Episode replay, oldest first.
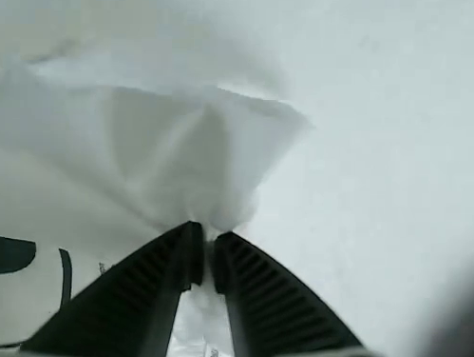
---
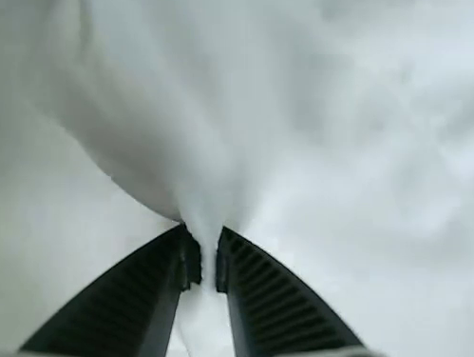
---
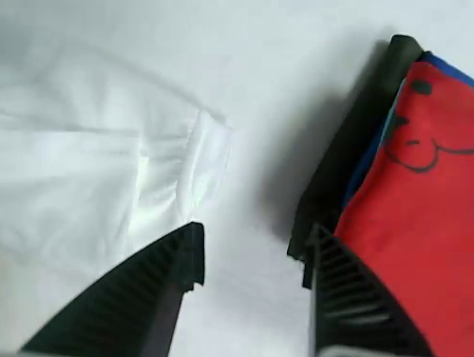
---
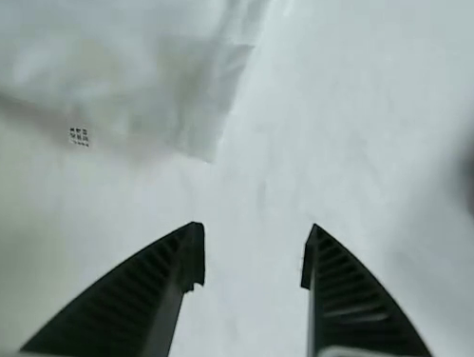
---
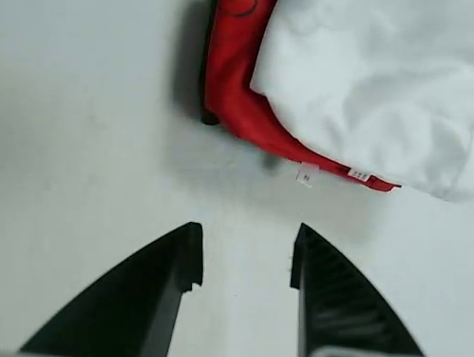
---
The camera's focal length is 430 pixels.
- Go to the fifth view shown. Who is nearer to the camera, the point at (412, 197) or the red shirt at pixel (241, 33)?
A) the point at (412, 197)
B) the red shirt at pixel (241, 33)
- B) the red shirt at pixel (241, 33)
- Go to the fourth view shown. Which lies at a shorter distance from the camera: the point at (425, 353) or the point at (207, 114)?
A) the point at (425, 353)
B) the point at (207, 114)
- A) the point at (425, 353)
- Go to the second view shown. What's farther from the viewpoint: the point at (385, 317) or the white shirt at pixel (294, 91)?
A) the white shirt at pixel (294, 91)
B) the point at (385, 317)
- B) the point at (385, 317)
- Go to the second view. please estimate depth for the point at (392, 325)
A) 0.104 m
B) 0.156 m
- B) 0.156 m
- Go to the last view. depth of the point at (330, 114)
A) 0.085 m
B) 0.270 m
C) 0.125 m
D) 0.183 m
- B) 0.270 m
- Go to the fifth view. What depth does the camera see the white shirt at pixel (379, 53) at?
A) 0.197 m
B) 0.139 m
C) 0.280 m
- C) 0.280 m
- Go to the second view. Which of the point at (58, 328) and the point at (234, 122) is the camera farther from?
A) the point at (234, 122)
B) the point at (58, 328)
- A) the point at (234, 122)
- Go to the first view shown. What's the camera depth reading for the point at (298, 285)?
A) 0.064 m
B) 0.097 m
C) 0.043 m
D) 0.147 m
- B) 0.097 m
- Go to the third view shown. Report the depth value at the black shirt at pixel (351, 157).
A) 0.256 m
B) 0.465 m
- A) 0.256 m
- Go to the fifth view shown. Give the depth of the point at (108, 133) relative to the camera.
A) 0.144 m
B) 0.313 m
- B) 0.313 m
